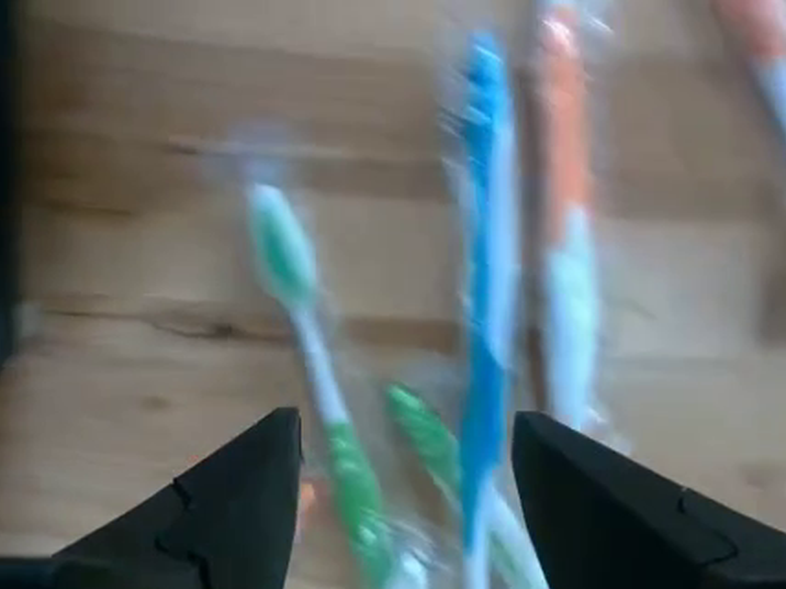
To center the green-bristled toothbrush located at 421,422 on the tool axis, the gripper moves 0.010 m right and 0.023 m down.
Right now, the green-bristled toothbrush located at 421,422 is 0.056 m from the gripper tips.
